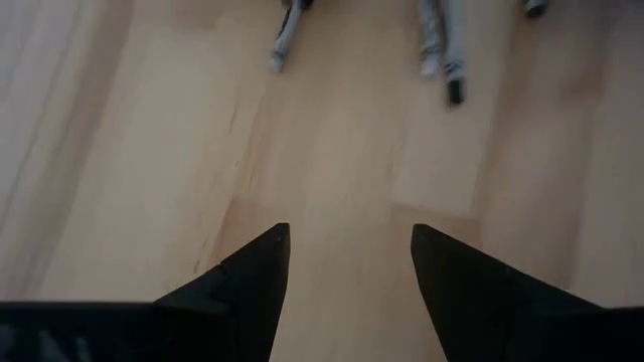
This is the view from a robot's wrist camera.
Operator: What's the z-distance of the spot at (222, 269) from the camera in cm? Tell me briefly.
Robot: It's roughly 7.1 centimetres from the lens.
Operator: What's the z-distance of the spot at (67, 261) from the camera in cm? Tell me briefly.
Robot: It's roughly 20.8 centimetres from the lens.
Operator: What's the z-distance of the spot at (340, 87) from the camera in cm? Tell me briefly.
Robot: It's roughly 19.5 centimetres from the lens.
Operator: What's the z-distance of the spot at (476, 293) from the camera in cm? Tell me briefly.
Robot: It's roughly 7.1 centimetres from the lens.
